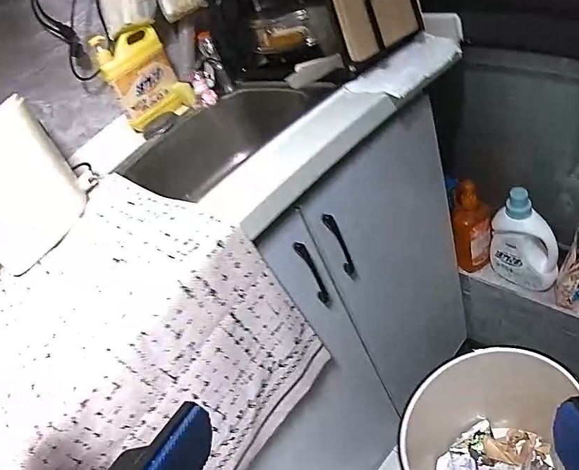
The range from the camera to the white jug at (522,243) is 0.829 meters.
The estimated depth of the orange bottle at (470,225) from the camera is 0.902 meters.
Of pixel (96,170) and pixel (346,287), the camera is closer to pixel (346,287).
Judging by eye, pixel (194,24) is 0.925 meters from the camera.
The camera is separated from pixel (520,127) by 0.765 meters.
The distance between the lens and pixel (374,292) is 0.764 meters.
